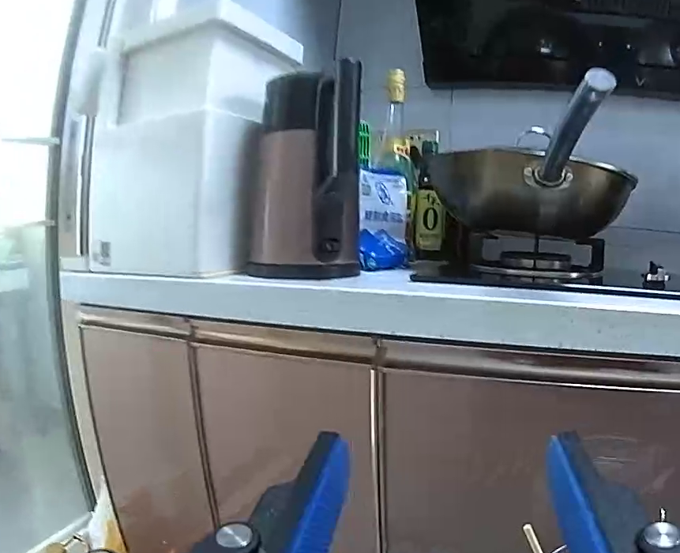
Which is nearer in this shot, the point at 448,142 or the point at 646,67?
the point at 646,67

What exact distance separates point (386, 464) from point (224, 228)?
350 mm

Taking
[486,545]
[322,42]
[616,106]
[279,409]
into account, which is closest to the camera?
[486,545]

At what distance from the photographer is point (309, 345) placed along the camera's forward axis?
53.2 centimetres

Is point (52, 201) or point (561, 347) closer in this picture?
point (561, 347)

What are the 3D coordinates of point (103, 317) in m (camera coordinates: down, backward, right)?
(0.055, -0.680, -0.367)

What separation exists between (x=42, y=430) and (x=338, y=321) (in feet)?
2.623

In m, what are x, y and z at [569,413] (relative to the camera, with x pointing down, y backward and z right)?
(0.134, -0.423, 0.221)

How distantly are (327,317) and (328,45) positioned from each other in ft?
2.633

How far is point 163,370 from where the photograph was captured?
0.635 m

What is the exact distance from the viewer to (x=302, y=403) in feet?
1.790

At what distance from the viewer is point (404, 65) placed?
1040 millimetres

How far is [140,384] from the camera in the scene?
660mm

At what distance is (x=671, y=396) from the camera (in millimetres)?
377

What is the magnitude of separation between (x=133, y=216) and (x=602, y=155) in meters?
0.880

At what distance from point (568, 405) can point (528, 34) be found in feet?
2.431

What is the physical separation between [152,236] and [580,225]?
59.6cm

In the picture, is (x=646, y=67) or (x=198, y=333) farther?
(x=646, y=67)

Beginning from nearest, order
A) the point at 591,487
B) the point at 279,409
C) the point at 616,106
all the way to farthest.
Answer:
the point at 591,487 < the point at 279,409 < the point at 616,106

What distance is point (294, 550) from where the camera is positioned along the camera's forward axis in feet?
0.254

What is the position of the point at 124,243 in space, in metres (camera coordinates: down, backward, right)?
(-0.050, -0.646, -0.311)

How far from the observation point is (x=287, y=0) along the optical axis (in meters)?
0.858

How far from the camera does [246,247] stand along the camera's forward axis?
0.652 meters
